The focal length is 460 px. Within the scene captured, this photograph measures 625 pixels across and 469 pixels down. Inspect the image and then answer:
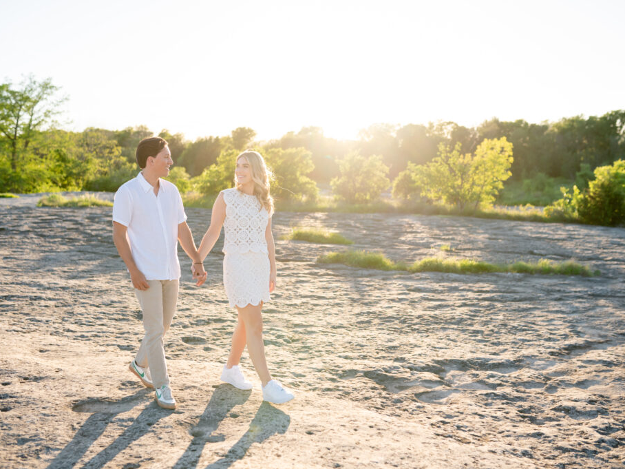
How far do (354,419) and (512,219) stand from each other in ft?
58.6

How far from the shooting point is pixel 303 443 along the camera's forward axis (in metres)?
2.66

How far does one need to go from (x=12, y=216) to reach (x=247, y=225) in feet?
41.2

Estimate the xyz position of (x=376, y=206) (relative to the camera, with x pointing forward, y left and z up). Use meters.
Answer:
(20.93, -2.87, 1.28)

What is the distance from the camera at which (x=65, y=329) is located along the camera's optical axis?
4.91m

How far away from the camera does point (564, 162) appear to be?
43743 millimetres

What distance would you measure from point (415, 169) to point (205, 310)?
57.0ft

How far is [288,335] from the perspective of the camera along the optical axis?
516cm

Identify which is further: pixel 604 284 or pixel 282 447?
pixel 604 284

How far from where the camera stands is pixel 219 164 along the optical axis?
2234cm

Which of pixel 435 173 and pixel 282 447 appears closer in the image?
pixel 282 447

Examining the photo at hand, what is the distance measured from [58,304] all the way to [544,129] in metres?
51.9

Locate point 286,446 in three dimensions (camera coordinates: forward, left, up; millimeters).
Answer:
(2601, 146, -1194)

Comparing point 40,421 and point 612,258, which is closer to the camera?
point 40,421

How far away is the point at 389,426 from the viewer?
9.94 feet

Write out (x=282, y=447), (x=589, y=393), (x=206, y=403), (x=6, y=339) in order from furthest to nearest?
(x=6, y=339) → (x=589, y=393) → (x=206, y=403) → (x=282, y=447)

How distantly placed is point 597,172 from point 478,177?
4.25m

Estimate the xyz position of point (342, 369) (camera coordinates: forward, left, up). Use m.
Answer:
(4.18, -0.27, -1.22)

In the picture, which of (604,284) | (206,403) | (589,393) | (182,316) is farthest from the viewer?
(604,284)

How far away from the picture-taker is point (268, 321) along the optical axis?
5659mm

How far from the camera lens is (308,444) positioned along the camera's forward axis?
264 cm

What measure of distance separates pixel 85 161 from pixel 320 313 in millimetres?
34875

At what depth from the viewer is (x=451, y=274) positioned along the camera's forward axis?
8.74 metres
